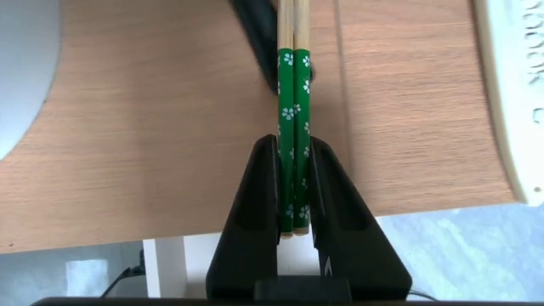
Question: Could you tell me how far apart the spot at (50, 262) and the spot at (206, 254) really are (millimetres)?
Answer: About 672 mm.

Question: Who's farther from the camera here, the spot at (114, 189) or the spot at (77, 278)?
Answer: The spot at (77, 278).

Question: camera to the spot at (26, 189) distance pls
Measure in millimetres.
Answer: About 139 mm.

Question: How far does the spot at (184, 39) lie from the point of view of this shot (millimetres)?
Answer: About 150 mm.

